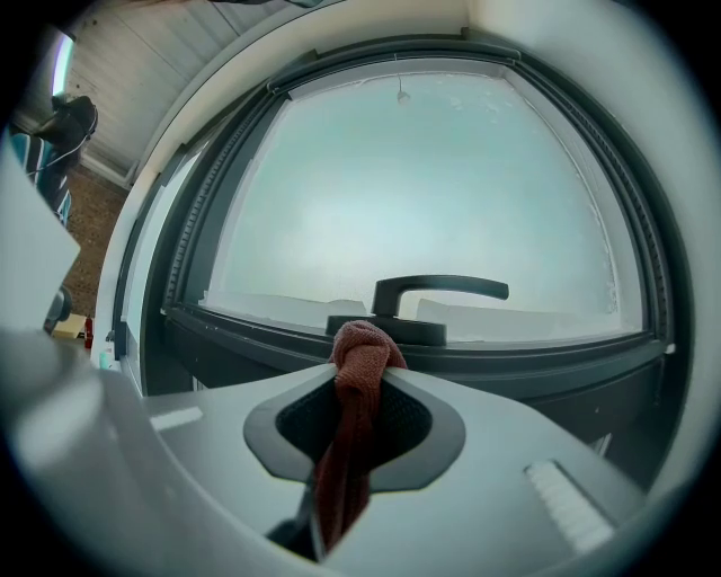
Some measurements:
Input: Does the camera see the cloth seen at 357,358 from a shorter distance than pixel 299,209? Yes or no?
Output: Yes.
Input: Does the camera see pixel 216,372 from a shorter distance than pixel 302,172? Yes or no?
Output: Yes.
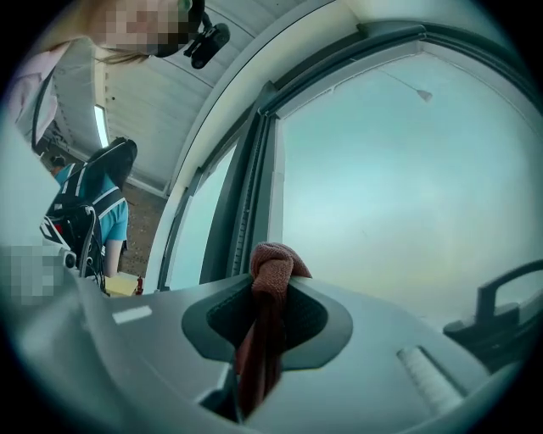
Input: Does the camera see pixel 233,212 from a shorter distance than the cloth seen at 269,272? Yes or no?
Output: No.
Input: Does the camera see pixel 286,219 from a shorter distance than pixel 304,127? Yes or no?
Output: Yes.
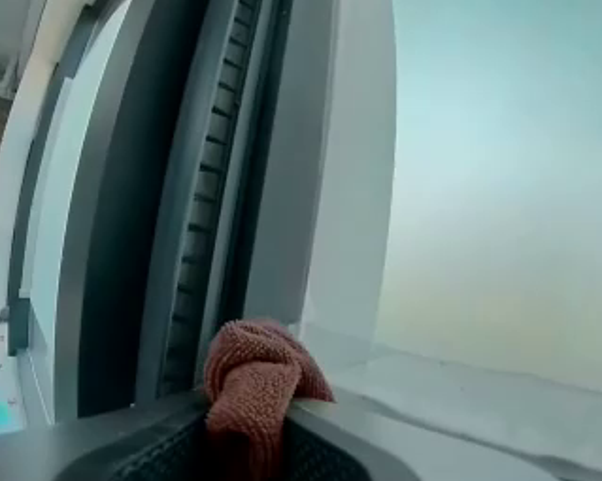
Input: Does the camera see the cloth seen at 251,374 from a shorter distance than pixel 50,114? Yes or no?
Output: Yes.
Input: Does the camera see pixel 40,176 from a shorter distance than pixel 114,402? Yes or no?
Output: No.
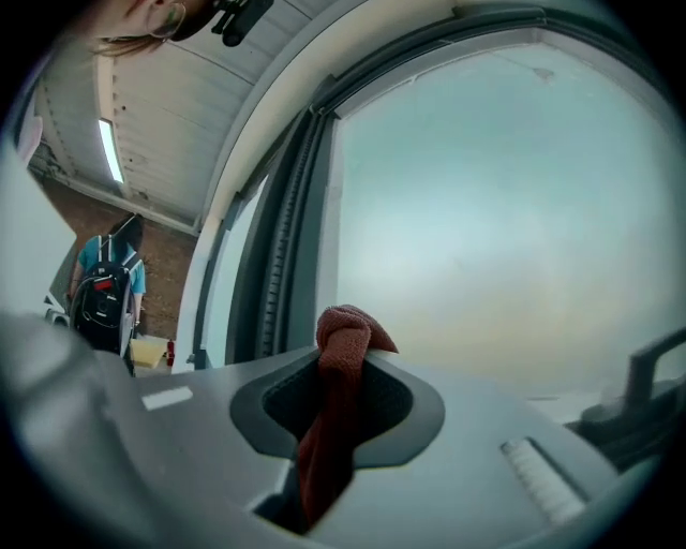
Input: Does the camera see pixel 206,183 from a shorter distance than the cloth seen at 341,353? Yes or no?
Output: No.
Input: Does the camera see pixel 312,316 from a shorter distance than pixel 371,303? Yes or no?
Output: No.
